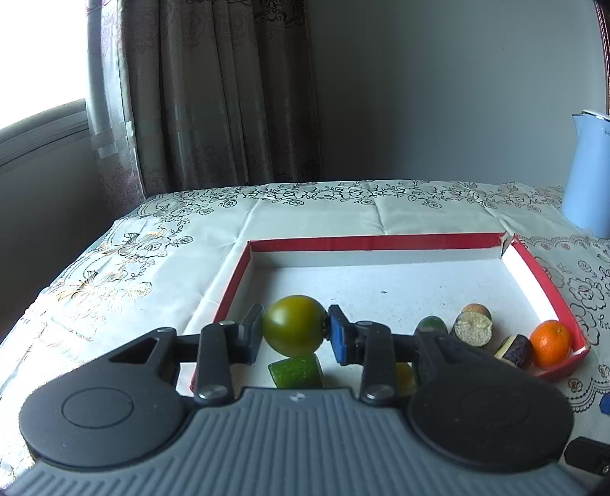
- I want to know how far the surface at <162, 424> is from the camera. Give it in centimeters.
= 4.6
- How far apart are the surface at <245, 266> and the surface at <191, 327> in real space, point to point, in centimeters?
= 8.3
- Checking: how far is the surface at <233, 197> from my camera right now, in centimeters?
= 53.9
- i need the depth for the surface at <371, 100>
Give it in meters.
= 1.022
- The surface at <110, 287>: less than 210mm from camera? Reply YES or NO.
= NO
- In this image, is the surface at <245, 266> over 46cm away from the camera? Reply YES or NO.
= NO
